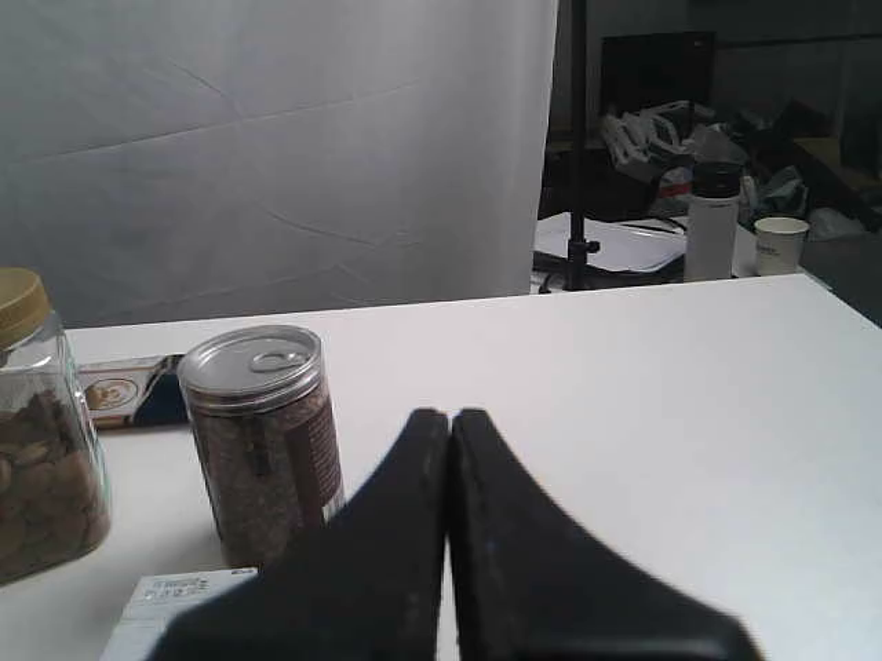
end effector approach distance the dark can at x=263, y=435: 203 mm.
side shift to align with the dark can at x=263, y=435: Left 89 mm.
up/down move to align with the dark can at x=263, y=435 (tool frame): Down 111 mm.
